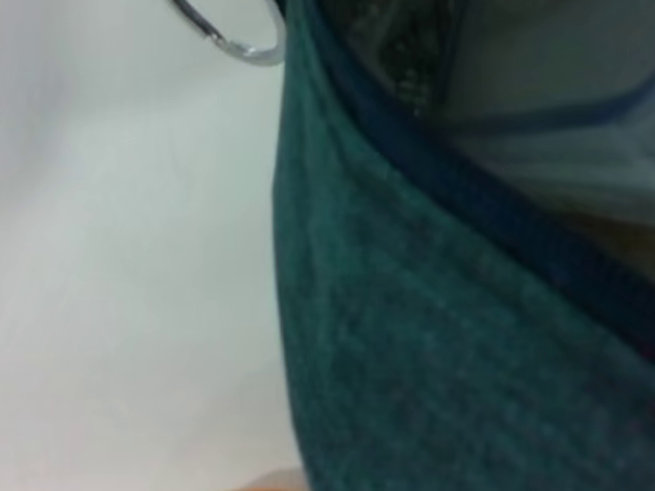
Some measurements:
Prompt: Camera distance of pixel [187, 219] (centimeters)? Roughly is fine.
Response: roughly 26 centimeters

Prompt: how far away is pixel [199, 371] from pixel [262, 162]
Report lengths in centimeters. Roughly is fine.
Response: roughly 6 centimeters

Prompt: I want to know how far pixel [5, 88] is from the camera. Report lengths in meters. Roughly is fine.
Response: roughly 0.27 meters

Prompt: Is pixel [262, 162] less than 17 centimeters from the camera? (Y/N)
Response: N

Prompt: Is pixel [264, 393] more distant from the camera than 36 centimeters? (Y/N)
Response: N

